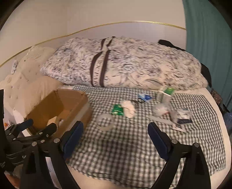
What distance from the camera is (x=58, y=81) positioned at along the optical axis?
0.682 meters

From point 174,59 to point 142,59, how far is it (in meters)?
0.302

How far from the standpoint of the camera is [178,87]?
1.684ft

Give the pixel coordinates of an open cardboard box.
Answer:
[75, 101]

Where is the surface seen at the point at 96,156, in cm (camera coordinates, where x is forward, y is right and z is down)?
(26.9, -6.9, 21.4)

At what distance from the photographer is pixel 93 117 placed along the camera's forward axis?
432 millimetres

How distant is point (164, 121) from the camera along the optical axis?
360 millimetres

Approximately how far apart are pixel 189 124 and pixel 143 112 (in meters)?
0.254

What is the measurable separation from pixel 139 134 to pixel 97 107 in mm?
268

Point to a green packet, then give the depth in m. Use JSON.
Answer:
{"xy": [118, 109], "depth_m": 0.433}

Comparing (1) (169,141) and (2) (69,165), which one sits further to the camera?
(2) (69,165)

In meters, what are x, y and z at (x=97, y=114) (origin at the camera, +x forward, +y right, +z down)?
(0.445, -0.095, 0.086)

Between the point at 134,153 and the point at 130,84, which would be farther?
the point at 130,84

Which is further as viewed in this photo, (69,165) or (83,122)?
(83,122)

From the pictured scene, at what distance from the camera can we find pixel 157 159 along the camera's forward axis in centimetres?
23.6

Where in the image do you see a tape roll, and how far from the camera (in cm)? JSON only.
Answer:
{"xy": [105, 122], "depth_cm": 40.0}

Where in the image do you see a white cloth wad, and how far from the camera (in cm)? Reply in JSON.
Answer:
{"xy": [129, 109], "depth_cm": 41.9}

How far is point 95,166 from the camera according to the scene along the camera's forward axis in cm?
23.3

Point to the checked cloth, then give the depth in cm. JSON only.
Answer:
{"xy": [123, 145], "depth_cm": 30.2}

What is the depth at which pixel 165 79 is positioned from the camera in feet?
1.723

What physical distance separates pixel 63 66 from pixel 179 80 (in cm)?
95.5

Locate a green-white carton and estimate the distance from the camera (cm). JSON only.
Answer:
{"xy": [165, 93], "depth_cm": 40.9}

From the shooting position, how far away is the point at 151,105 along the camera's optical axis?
462 millimetres
